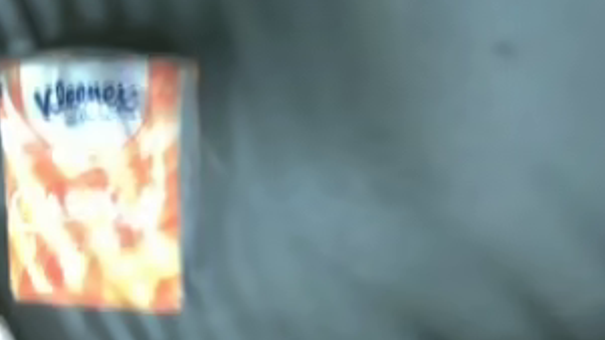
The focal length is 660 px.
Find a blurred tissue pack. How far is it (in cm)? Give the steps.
Pixel: (95, 182)
Edge pixels: (83, 306), (98, 57)
Span in pixels = √((98 - 83)² + (306 - 57)²) = 249 px
Actual span ≈ 7.5 cm
Distance = focal length × actual span / span in pixels = 660 × 7.5 / 249 = 19.9 cm
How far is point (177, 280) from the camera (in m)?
0.199
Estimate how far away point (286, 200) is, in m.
0.218
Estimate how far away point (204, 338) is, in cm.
23.3
